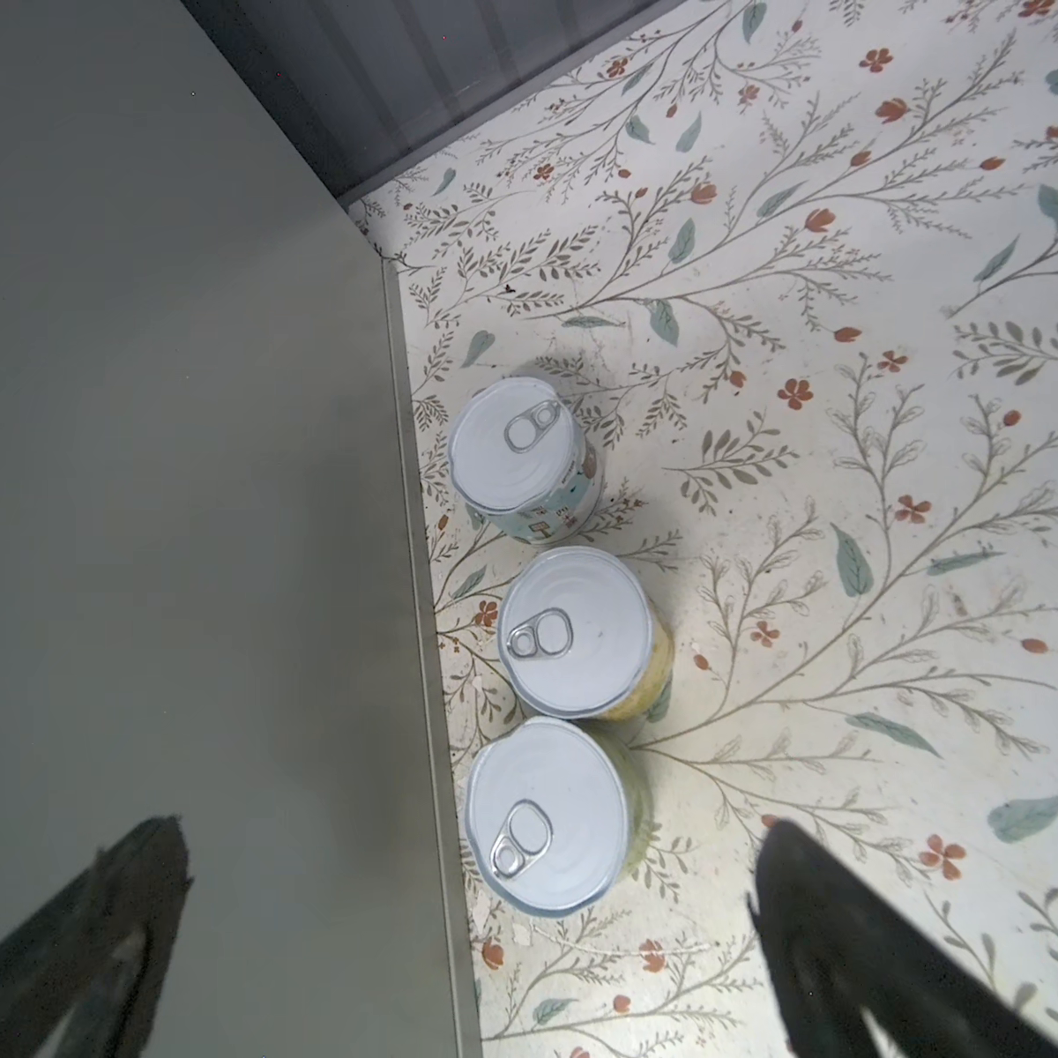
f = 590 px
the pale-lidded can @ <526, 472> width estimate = 4 inches
